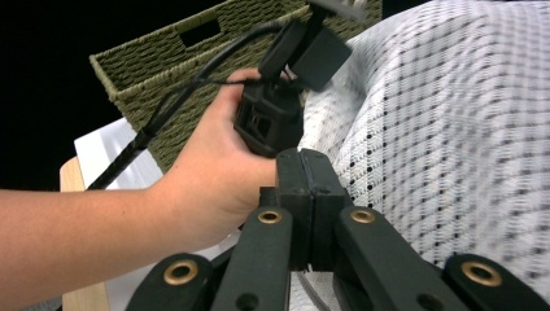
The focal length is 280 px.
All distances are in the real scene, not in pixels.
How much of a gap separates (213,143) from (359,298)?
117 millimetres

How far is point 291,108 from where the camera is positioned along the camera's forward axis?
14.4 cm

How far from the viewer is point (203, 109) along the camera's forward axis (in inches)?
12.53

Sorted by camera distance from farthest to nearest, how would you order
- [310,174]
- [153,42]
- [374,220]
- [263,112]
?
[153,42]
[263,112]
[310,174]
[374,220]

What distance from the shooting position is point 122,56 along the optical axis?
47.0 cm

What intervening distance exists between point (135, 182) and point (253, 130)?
269mm

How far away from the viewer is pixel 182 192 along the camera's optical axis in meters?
0.157

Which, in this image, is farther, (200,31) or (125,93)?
(200,31)

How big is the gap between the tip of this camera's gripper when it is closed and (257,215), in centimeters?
4.4

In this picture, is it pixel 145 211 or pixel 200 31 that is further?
pixel 200 31

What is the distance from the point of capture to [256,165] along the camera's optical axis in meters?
0.146

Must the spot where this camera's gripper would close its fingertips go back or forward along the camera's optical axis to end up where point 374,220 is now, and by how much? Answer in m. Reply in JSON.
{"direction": "back", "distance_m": 0.045}

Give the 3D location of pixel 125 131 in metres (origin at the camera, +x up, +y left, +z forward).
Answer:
(0.041, 0.258, 0.485)

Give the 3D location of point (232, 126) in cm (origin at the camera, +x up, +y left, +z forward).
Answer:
(1.7, 2.4, 16.5)

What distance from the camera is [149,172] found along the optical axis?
36.6 centimetres

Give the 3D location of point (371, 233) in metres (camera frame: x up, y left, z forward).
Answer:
(-0.018, -0.022, 0.063)

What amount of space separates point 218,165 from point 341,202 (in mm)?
89

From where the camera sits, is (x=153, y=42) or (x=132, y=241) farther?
(x=153, y=42)

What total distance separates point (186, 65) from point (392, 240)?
27.8 cm

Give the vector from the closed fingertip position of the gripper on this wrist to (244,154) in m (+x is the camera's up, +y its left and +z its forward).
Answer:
(0.007, 0.025, 0.042)

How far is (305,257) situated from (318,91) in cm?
10.3

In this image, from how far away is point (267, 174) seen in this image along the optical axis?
0.471 feet

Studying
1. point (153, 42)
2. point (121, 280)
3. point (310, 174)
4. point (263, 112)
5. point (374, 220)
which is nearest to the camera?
point (374, 220)

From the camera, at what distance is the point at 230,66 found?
317mm

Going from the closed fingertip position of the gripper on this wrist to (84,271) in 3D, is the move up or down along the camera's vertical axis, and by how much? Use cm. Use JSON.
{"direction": "down", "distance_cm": 6.3}

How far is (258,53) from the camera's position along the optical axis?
33.1 centimetres

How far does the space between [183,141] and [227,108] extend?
0.170 m
